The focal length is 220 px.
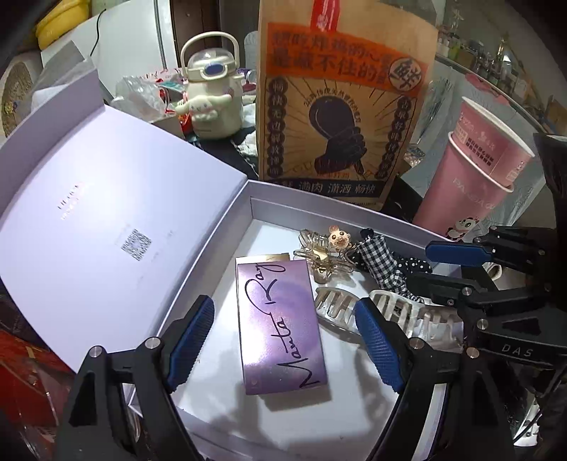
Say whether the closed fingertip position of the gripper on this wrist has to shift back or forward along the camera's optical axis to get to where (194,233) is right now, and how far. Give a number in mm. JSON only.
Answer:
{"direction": "forward", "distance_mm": 26}

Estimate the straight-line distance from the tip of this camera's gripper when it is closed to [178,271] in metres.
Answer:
0.076

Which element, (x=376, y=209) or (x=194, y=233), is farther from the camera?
(x=376, y=209)

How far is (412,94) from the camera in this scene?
0.135 meters

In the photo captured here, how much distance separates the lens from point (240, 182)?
194 mm

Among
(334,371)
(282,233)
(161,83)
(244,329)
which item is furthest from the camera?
(161,83)

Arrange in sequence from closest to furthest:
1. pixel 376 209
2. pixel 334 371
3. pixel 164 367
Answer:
pixel 164 367
pixel 334 371
pixel 376 209

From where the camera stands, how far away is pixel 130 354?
62mm

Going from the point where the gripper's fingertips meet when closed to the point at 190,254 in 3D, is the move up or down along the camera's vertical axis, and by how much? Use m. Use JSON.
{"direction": "up", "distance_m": 0.024}

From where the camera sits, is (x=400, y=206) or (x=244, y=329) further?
(x=400, y=206)

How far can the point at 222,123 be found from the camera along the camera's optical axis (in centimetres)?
30.7

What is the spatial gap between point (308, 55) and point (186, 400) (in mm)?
291

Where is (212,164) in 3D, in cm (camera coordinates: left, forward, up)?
(6.6, 18.8, 7.1)

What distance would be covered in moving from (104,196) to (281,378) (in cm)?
18.8

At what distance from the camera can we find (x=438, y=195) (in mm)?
174

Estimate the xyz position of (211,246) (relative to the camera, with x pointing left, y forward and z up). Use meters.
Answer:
(0.057, 0.168, -0.006)

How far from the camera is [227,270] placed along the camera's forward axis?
206mm

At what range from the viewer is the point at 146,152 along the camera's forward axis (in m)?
0.162

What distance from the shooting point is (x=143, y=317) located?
0.387 ft

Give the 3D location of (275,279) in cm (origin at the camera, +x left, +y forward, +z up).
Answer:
(0.5, 14.4, -2.7)

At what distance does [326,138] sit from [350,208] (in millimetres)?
67

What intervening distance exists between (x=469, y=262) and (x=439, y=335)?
0.213 feet

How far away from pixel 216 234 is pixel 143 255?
62 mm

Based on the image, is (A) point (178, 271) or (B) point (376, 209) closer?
(A) point (178, 271)

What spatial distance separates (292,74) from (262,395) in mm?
252

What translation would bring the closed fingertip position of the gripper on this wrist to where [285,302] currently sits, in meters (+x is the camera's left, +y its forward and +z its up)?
(-0.002, 0.006, -0.006)

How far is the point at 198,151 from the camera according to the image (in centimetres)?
18.7
